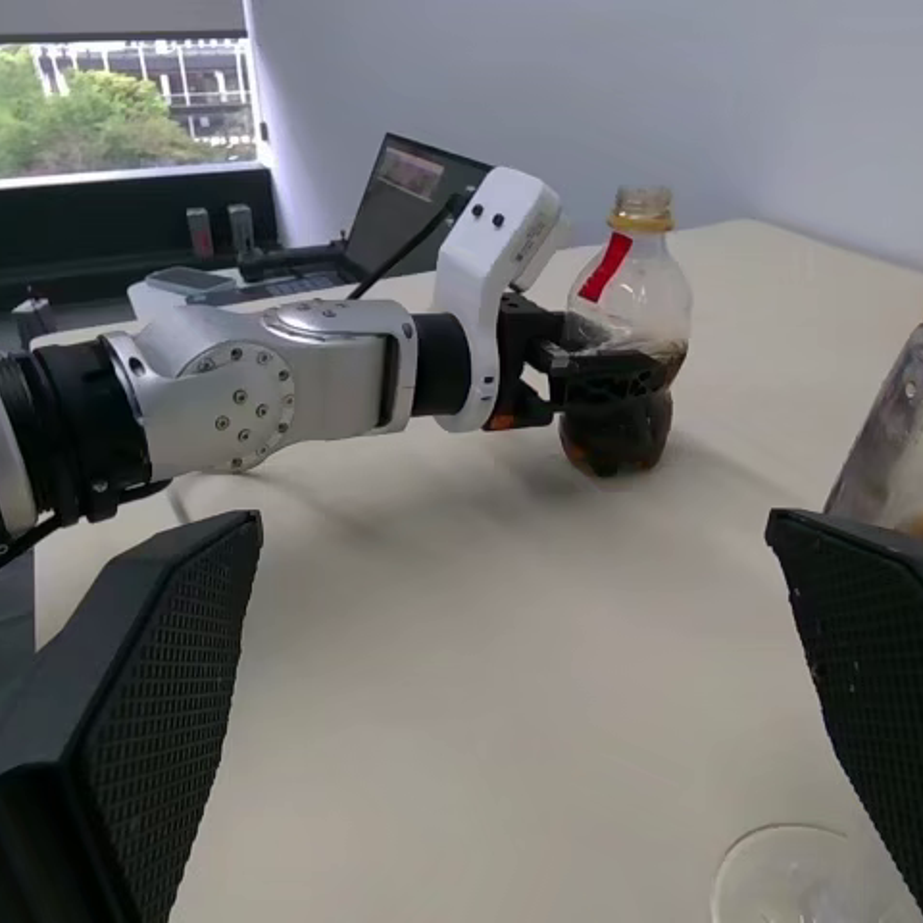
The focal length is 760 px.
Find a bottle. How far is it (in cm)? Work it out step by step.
Location: (629, 302)
Edges: (619, 471), (635, 187)
Span in the image = sqrt((635 - 619)^2 + (471 - 187)^2) = 284 px
True span ≈ 15.2 cm
Distance = focal length * true span / span in the image = 760 * 15.2 / 284 = 40.7 cm
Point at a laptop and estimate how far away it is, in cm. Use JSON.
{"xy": [412, 181], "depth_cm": 101.7}
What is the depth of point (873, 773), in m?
0.080
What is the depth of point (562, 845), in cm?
24.8
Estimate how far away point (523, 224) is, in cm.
34.2
